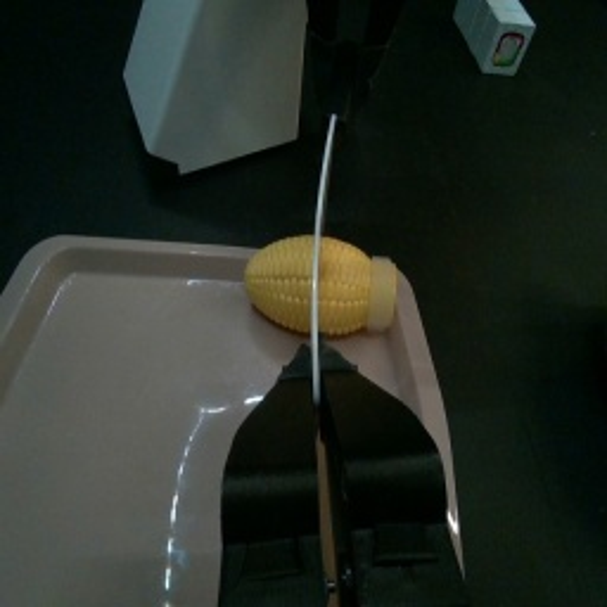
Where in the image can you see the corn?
(321, 285)

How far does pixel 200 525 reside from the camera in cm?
13.7

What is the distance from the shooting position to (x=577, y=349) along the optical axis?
19.2 centimetres

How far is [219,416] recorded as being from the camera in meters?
0.16

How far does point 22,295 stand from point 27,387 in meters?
0.03

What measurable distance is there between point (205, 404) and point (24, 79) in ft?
0.76

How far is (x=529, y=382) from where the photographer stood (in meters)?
0.18

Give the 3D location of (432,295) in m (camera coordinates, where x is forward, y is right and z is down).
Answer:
(0.199, 0.069, -0.004)

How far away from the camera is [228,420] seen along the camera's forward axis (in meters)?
0.16

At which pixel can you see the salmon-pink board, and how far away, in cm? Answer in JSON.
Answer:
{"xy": [119, 356], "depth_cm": 16.5}

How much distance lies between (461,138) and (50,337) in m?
0.27

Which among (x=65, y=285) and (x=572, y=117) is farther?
(x=572, y=117)

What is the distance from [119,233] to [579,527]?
237 millimetres

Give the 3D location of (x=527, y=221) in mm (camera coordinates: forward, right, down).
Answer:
(236, 143, -41)

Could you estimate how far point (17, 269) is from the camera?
17.0 centimetres

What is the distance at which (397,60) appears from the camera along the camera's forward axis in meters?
0.32

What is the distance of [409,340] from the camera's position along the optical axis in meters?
0.17

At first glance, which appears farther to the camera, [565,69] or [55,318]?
[565,69]

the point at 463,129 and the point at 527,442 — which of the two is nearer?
the point at 527,442
